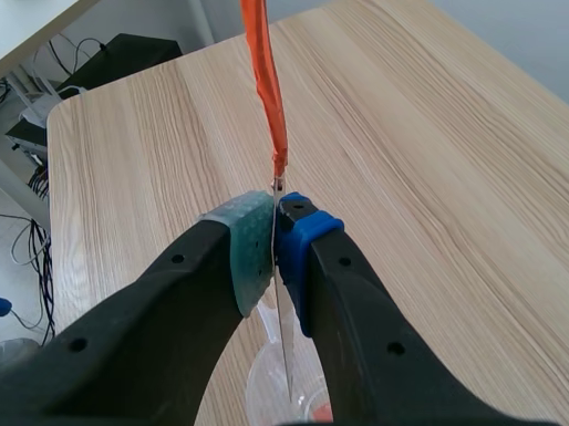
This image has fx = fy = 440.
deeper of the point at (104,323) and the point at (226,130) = the point at (226,130)
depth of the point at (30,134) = 1.083 m
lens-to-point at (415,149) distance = 0.480 m
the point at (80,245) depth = 0.496 m
